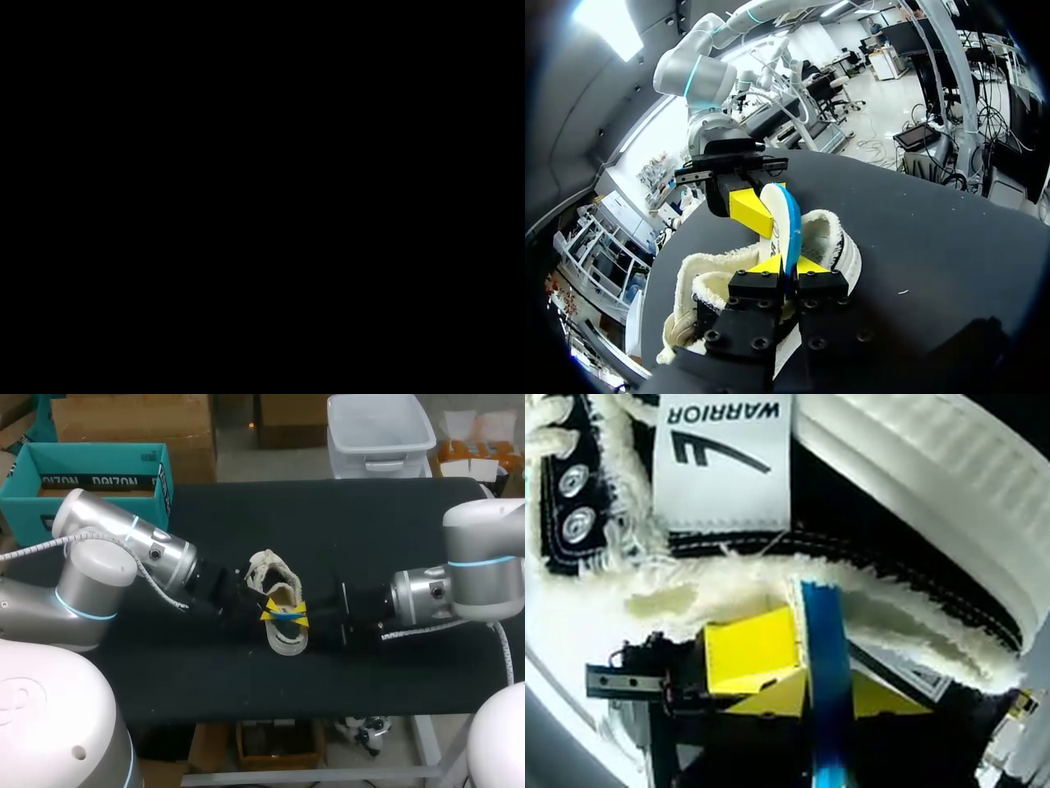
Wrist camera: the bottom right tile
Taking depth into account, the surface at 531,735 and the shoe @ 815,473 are 312.1cm apart.
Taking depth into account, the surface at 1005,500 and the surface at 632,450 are 9.9cm apart.
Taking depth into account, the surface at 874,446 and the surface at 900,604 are 3.7cm apart.
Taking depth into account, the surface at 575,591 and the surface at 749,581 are 4.5cm apart.
